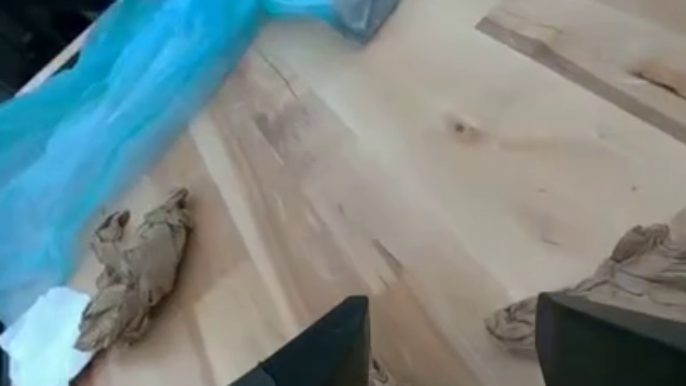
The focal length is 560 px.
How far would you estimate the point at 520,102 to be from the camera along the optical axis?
26.6 cm

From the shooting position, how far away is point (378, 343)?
235 mm

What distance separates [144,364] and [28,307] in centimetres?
12.7

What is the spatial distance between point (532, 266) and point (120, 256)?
0.807ft

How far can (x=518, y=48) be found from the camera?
0.943 feet

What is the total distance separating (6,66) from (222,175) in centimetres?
244.7

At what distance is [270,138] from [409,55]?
0.342ft

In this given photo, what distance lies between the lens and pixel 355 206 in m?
0.289

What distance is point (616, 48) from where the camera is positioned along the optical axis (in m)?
0.251

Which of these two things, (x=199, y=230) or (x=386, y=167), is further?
(x=199, y=230)

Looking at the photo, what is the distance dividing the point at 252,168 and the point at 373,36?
11.6 cm

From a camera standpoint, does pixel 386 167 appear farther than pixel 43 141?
No

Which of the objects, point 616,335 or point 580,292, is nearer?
point 616,335

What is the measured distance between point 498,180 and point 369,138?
91mm

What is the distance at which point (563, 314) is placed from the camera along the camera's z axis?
8.9 cm

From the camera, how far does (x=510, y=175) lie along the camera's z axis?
0.804 ft

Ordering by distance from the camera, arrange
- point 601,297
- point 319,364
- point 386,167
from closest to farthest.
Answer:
point 319,364 < point 601,297 < point 386,167

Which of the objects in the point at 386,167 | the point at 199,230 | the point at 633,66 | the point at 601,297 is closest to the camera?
the point at 601,297

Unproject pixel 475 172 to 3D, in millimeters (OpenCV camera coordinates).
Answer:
(63, -10, 257)

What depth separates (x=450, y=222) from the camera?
0.250 meters

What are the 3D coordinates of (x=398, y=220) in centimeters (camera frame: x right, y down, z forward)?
(2.7, 1.3, 26.8)

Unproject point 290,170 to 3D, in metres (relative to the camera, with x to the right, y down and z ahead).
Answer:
(-0.030, -0.013, 0.337)

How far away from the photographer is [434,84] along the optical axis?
12.16 inches
